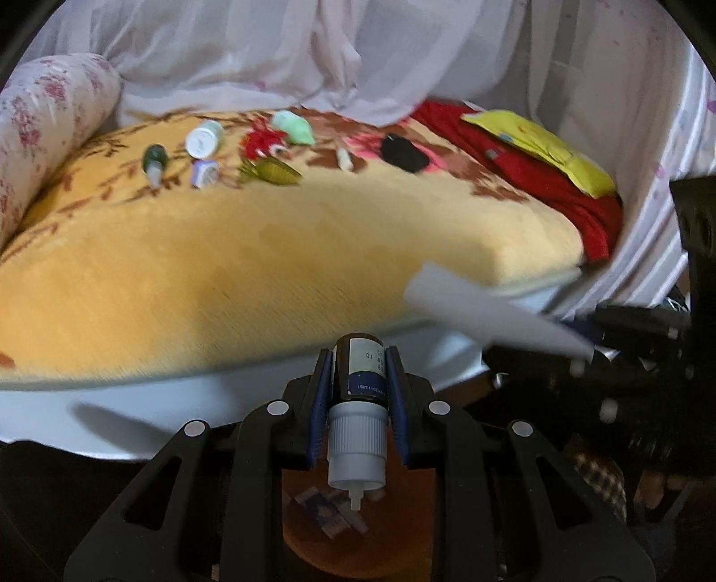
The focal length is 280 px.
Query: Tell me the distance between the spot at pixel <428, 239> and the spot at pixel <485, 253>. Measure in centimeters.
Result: Estimated: 6.2 centimeters.
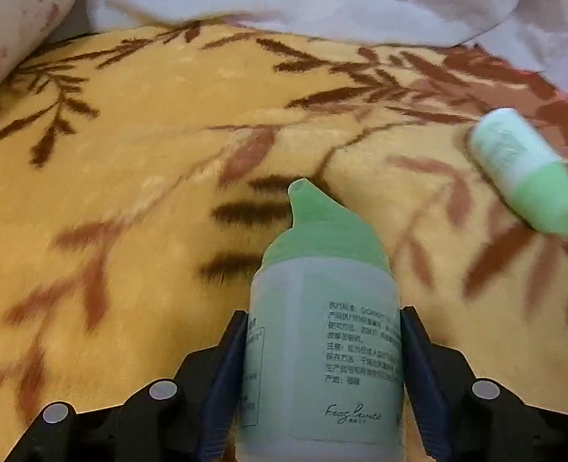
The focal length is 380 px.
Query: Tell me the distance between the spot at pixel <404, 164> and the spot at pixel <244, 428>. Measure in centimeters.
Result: Estimated: 20.1 centimeters.
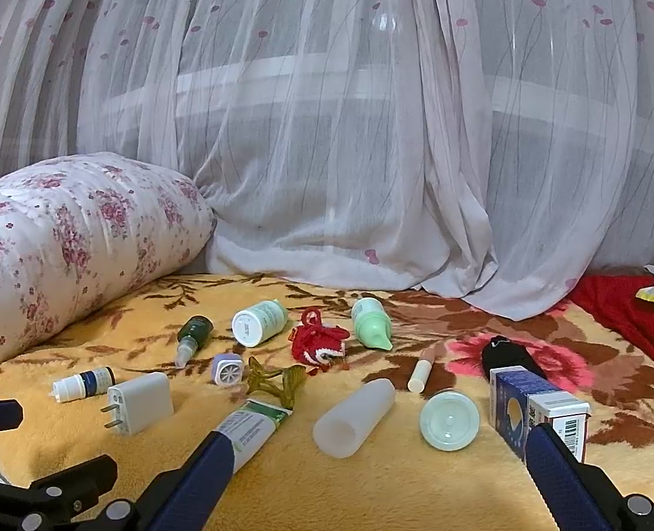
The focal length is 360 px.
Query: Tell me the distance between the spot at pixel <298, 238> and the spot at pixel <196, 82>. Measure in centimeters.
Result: Estimated: 48.1 centimeters.
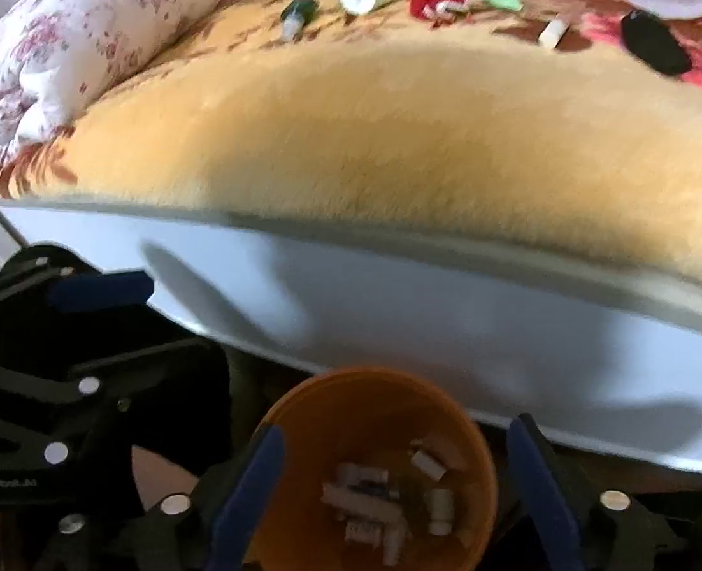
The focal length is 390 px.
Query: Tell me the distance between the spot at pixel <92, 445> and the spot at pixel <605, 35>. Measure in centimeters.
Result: Estimated: 50.0 centimeters.
